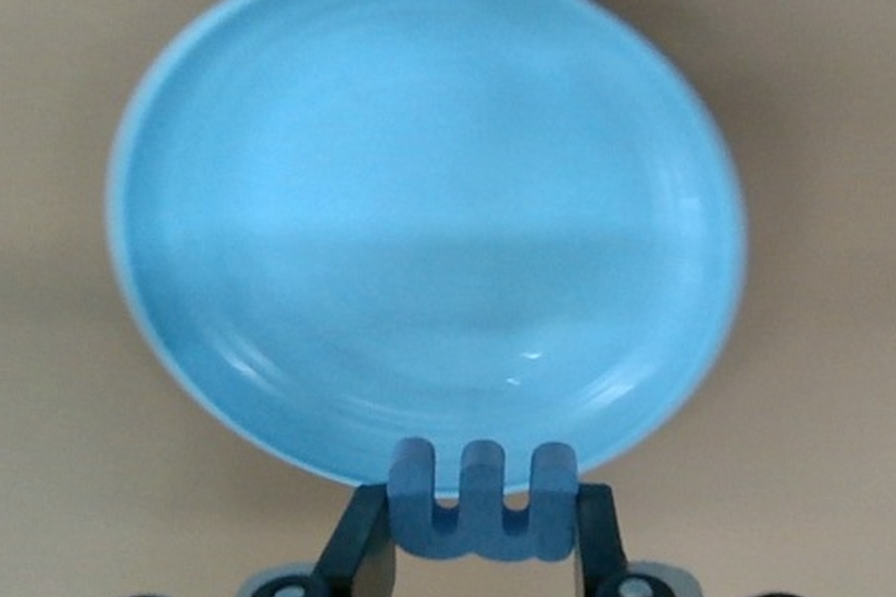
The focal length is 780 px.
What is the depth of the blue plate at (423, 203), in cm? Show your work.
Real size ≈ 19.5 cm
Edges: (108, 183), (743, 261)
Apparent size = √((743 - 108)² + (261 - 183)²) = 640 px
Depth = focal length × real size / apparent size = 780 × 19.5 / 640 = 23.8 cm
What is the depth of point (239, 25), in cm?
21.9
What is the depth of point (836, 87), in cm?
24.4
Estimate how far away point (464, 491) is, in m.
0.147
